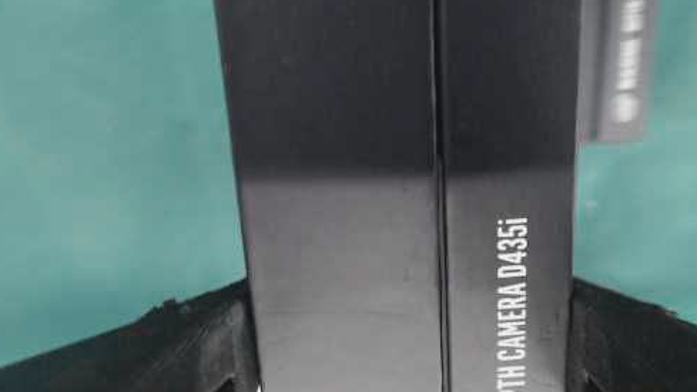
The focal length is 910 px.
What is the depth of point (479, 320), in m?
0.150
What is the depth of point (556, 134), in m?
0.140
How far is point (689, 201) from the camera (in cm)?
50.0
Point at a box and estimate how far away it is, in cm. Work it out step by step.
Pixel: (388, 211)
Endpoints: (245, 249), (573, 249)
Span in pixels = 573 - 245 = 328 px
Real span ~ 5.3 cm
Depth = focal length * real span / span in pixels = 910 * 5.3 / 328 = 14.7 cm
